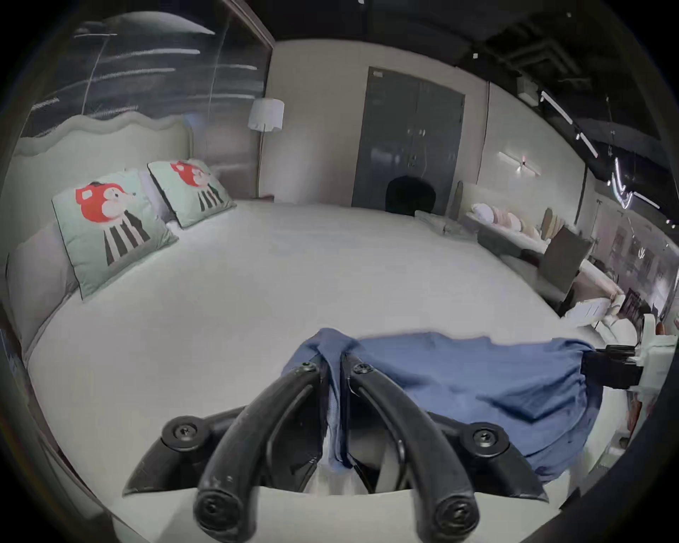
Q: farther from camera: the point at (410, 157) than the point at (181, 379)?
Options: No | Yes
A: Yes
Q: farther from camera: the point at (335, 182) than the point at (199, 272)?
Options: Yes | No
A: Yes
Q: farther from camera: the point at (500, 212) than the point at (507, 348)?
Options: No | Yes
A: Yes
Q: The point at (274, 143) is less than 100 centimetres from camera, true?
Options: No | Yes
A: No
Q: What's the spatial distance between the point at (199, 272) and the point at (274, 143)?
Options: 263 centimetres | 540 centimetres | 184 centimetres | 377 centimetres
A: 263 centimetres
Q: Estimate how far the point at (500, 212) lies from the point at (181, 379) in the physical scene.
Options: 180 centimetres | 335 centimetres
A: 335 centimetres
Q: Give an estimate of the distance between the point at (335, 182) and the point at (410, 157).
Options: 114 centimetres | 225 centimetres
A: 114 centimetres
